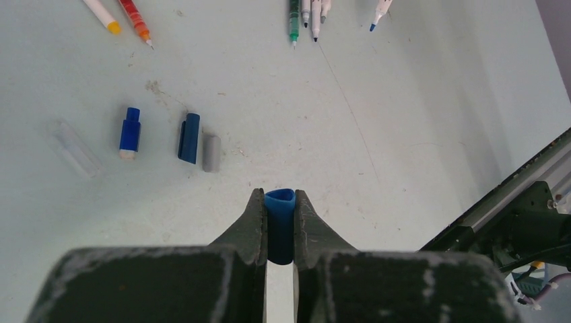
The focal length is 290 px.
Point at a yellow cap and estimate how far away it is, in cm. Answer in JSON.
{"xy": [114, 27], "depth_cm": 22.4}
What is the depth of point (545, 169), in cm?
43.7
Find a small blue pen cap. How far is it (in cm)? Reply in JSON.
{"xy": [131, 124], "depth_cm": 21.7}
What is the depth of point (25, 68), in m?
0.205
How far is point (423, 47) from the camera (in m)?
0.363
